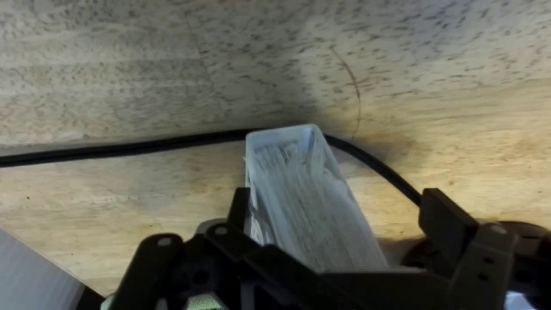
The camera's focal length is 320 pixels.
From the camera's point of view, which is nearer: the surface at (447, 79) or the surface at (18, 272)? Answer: the surface at (447, 79)
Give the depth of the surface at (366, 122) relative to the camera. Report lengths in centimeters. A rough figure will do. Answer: 18cm
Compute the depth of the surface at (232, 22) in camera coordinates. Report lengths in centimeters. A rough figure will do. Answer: 14cm
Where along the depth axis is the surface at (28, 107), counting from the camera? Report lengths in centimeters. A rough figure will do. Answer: 18cm
